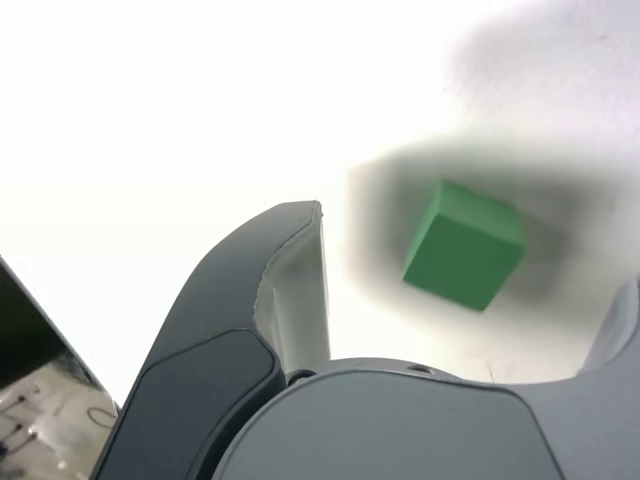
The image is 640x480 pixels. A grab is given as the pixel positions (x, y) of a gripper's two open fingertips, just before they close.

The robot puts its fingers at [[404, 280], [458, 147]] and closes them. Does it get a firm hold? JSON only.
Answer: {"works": true}

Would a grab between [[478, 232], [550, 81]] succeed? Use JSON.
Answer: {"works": false, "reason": "finger_hits_object"}

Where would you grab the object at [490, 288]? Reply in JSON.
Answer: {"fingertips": [[378, 201], [561, 251]]}

